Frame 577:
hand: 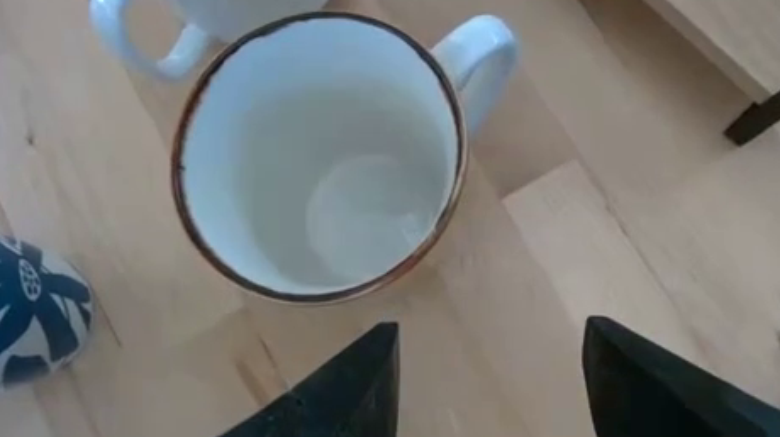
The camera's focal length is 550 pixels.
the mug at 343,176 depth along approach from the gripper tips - 19.1 centimeters
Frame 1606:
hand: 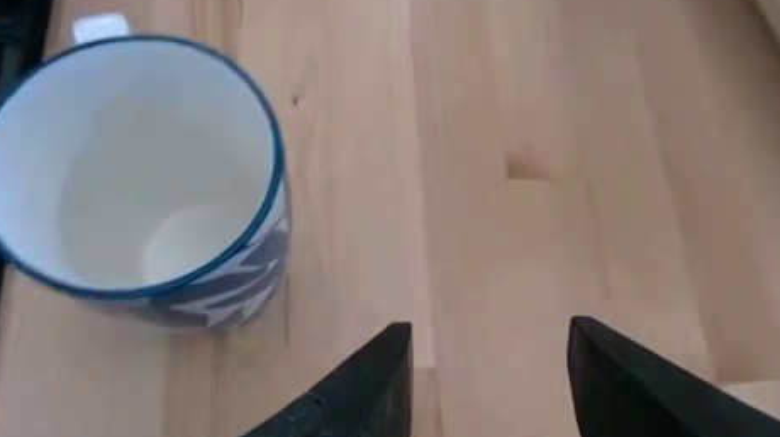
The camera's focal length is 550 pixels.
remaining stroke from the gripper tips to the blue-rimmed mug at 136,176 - 11.9 centimeters
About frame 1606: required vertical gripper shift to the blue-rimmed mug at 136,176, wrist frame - 0.7 centimeters up
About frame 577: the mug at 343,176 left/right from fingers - 6.2 centimeters to the left
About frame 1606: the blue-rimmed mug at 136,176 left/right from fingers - 13.2 centimeters to the left
